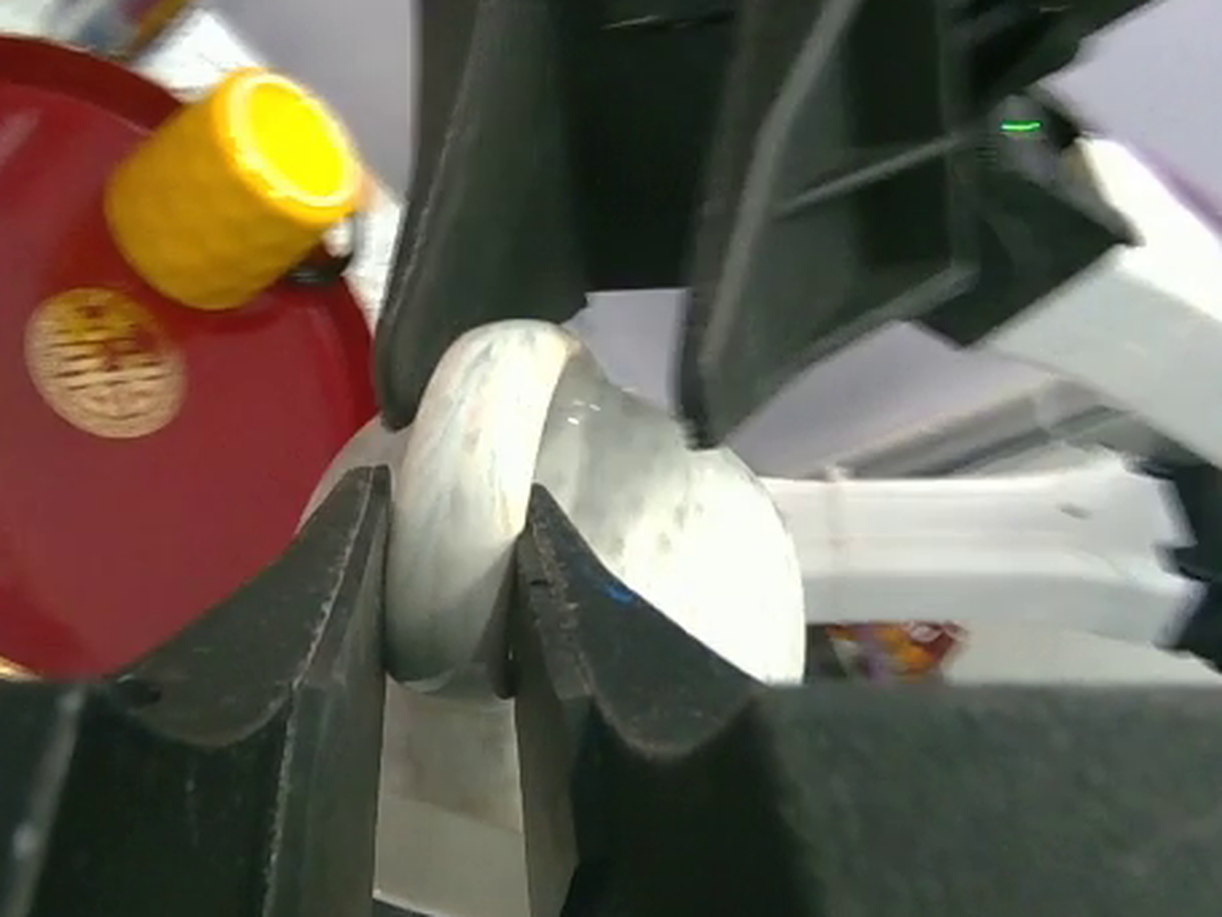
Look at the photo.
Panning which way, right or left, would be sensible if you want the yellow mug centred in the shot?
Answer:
left
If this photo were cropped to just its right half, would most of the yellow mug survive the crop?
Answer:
no
